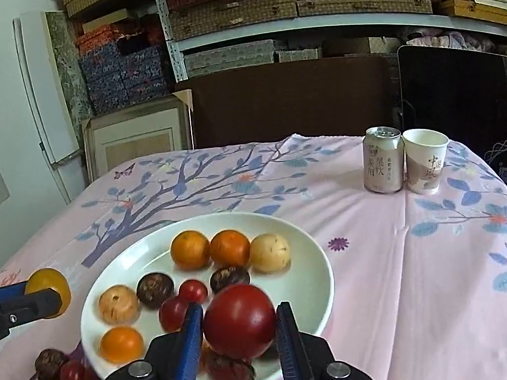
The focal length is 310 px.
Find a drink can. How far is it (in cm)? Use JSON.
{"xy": [382, 143], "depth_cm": 39.7}
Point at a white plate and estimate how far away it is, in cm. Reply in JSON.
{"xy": [306, 284], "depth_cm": 29.9}
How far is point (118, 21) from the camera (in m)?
1.284
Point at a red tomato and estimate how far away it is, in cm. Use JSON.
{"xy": [238, 325], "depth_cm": 11.0}
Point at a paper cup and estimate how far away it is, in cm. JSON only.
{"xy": [427, 147], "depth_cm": 35.9}
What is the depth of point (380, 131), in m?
0.420
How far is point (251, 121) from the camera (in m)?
1.238
